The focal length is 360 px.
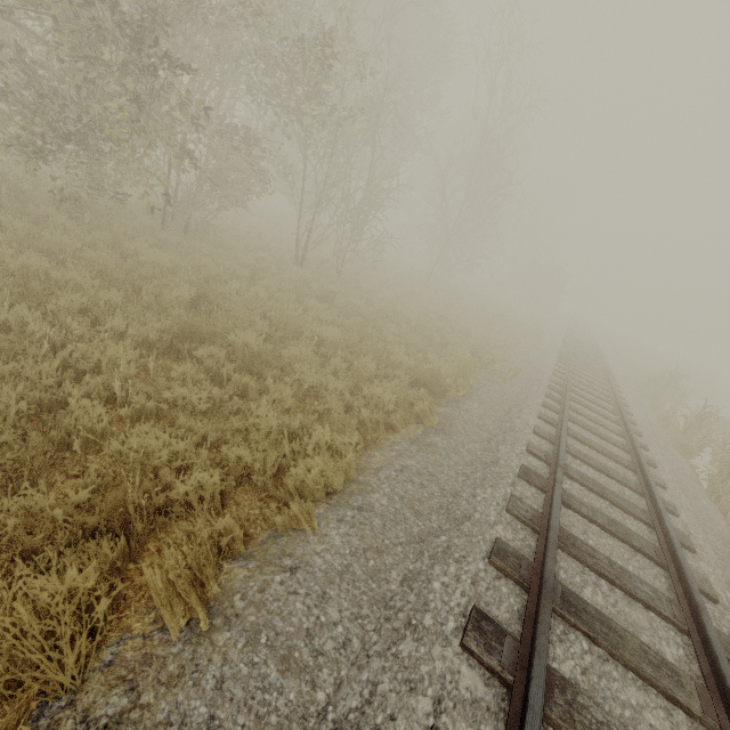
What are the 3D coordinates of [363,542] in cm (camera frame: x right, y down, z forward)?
(-2, 165, 339)

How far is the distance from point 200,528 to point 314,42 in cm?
973

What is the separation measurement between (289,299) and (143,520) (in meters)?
7.22

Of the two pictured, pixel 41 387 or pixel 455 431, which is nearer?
pixel 41 387

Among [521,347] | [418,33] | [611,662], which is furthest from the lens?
[418,33]

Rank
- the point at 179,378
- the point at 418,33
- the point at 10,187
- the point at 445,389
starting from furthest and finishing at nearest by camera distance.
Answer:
the point at 418,33 > the point at 10,187 > the point at 445,389 > the point at 179,378

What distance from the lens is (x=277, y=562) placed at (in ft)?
9.63

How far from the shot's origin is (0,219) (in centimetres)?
705

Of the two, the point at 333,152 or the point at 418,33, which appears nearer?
the point at 333,152

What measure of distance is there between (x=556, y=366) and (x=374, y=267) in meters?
8.00

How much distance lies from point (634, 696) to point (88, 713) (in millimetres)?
3753

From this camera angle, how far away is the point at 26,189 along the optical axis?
31.6ft

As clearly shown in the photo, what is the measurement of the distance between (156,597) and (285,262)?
11.2m

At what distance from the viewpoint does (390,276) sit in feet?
71.0

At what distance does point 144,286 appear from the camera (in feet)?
23.3

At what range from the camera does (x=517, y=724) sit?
2.29 metres

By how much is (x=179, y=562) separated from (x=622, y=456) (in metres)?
8.19

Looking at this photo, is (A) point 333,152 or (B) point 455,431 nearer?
(B) point 455,431

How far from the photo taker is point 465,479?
4.93m

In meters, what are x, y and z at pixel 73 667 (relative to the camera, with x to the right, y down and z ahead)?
(-1.63, 1.70, 2.04)

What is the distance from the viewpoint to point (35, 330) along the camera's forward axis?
4.71 meters

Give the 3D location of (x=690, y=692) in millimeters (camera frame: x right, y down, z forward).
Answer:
(2684, 2702, 3008)
